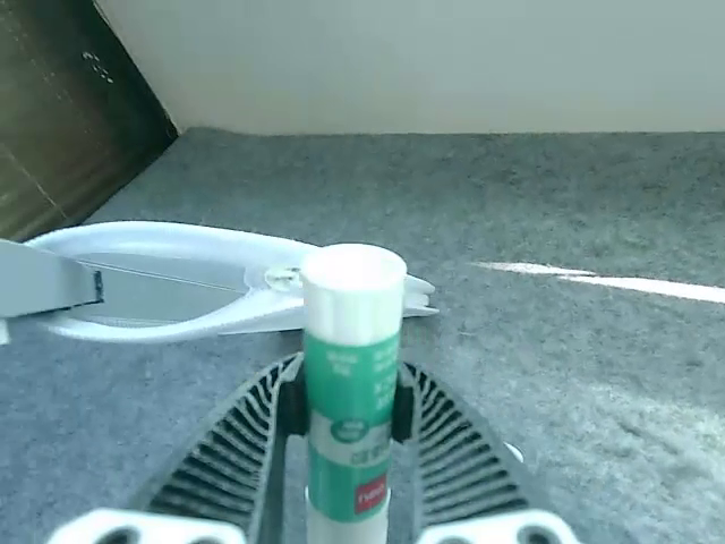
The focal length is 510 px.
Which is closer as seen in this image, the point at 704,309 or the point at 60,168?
the point at 704,309

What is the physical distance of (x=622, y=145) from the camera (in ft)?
1.30

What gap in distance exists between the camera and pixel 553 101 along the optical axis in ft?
1.38

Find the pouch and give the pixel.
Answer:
[193,283]

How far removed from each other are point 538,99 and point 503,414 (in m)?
0.27

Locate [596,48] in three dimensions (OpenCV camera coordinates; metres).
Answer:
(0.160, -0.164, 0.375)

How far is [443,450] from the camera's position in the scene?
0.313 feet

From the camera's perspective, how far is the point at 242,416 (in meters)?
0.10

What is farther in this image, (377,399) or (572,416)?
(572,416)

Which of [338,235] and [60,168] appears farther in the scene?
[60,168]

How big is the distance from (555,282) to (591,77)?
6.94 inches

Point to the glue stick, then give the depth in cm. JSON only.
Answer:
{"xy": [348, 373], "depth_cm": 11.0}

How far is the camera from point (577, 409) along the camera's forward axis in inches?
10.35

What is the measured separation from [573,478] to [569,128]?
0.30 meters

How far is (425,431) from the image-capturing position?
0.10 m

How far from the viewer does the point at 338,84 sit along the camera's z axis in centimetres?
51.1

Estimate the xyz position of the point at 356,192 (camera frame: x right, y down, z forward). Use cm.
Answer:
(-1.9, -7.4, 46.9)

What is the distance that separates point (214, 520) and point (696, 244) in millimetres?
325

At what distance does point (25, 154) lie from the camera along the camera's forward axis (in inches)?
23.08

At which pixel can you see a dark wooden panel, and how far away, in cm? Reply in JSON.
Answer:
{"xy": [57, 126], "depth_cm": 60.5}
